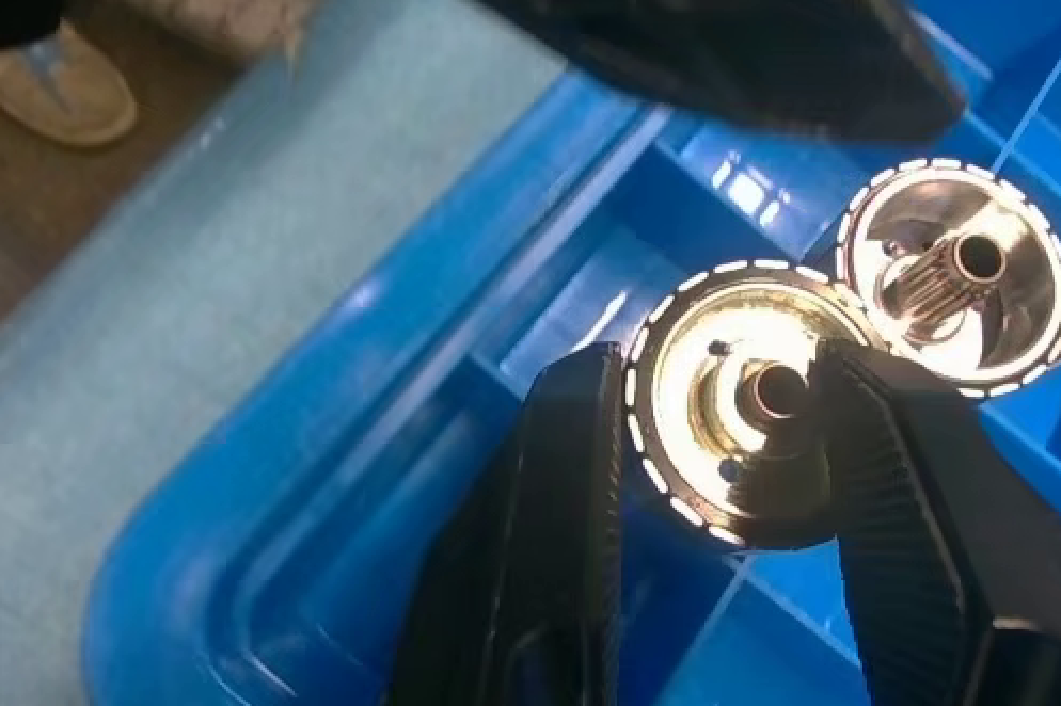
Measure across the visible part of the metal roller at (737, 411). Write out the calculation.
True span ~ 3.8 cm
Edges: (709, 534), (773, 260)
Apparent span = sqrt((773 - 709)**2 + (534 - 260)**2) = 281 px
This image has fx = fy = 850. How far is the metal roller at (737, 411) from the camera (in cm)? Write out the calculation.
Distance from the camera = focal length * true span / apparent span = 850 * 3.8 / 281 = 11.5 cm
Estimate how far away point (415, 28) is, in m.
0.204
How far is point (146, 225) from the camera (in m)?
0.177
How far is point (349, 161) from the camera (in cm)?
19.0
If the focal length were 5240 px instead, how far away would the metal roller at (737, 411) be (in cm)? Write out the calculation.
Distance from the camera = focal length * true span / apparent span = 5240 * 3.8 / 281 = 70.9 cm
